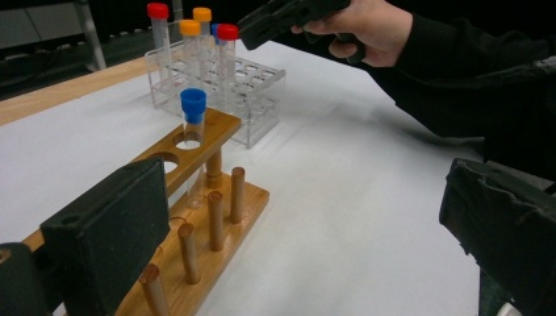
Question: Relative to the camera, is the wooden rack seen at x=216, y=217 farther off than point x=117, y=20?
1: No
2: Yes
Answer: 1: No

Question: Relative to the camera, is point x=504, y=207 farther off than point x=212, y=250?
1: No
2: Yes
Answer: 1: No

Question: Relative to the camera, is point x=226, y=192 farther off than point x=376, y=191?
1: Yes
2: No
Answer: 2: No

Question: What's the depth of point x=115, y=99 in this frame?
1: 125 centimeters
2: 39 centimeters
3: 22 centimeters
4: 70 centimeters
Answer: 2: 39 centimeters

Question: Tell me if point x=435, y=124 is nearer to the camera than 20 centimeters.
1: No
2: Yes
Answer: 1: No

Question: How far would I have to move to get from the wooden rack seen at x=216, y=217 to point x=226, y=192 in a straight line?
1: 11 centimeters
2: 7 centimeters
3: 17 centimeters
Answer: 2: 7 centimeters

Question: How far is point x=435, y=124 located from point x=376, y=191?
1: 43 centimeters
2: 79 centimeters
3: 13 centimeters
4: 24 centimeters
Answer: 3: 13 centimeters

Question: If you measured straight from point x=504, y=207 to point x=115, y=99 with a ruler, what would you get?
1: 44 centimeters
2: 96 centimeters
3: 211 centimeters
4: 20 centimeters
Answer: 1: 44 centimeters

